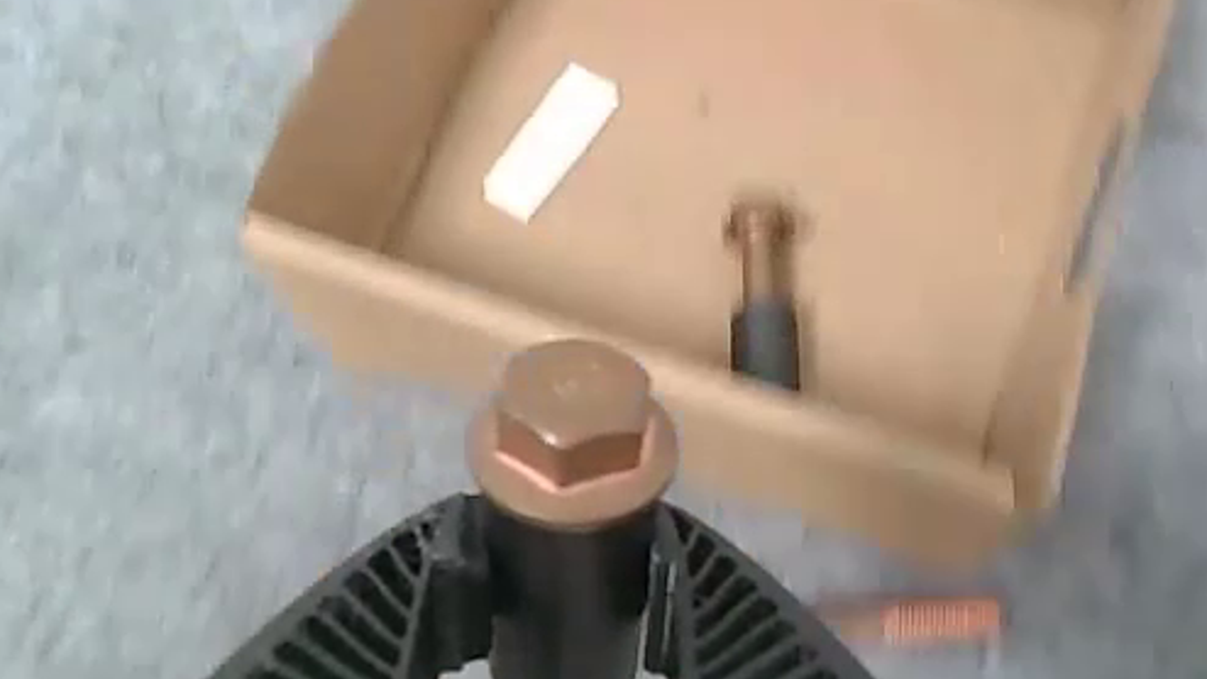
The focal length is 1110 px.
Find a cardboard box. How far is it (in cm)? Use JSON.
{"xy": [900, 457], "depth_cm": 21.8}
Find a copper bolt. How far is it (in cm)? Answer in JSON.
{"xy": [570, 438], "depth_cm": 10.1}
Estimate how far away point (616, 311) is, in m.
0.315
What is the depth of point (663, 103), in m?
0.340
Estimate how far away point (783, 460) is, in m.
0.239
